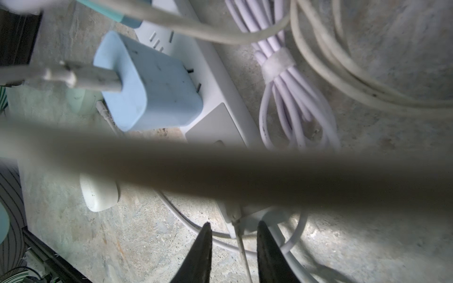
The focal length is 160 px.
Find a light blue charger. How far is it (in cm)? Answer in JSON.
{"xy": [158, 100], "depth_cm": 7.6}
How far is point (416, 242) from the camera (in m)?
0.09
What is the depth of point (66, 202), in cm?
30.8
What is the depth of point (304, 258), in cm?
11.7
